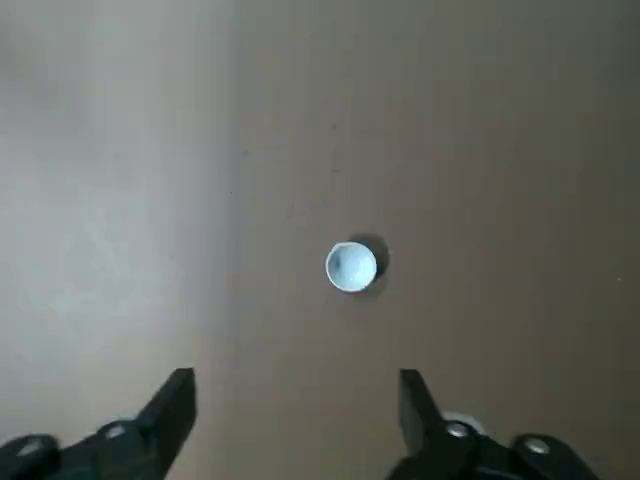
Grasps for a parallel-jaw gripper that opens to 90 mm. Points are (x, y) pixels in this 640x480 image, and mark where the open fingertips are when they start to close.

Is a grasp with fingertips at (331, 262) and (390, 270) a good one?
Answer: No

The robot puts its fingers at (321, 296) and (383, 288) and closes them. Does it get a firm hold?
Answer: No

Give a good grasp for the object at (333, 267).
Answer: [[319, 265], [382, 262]]

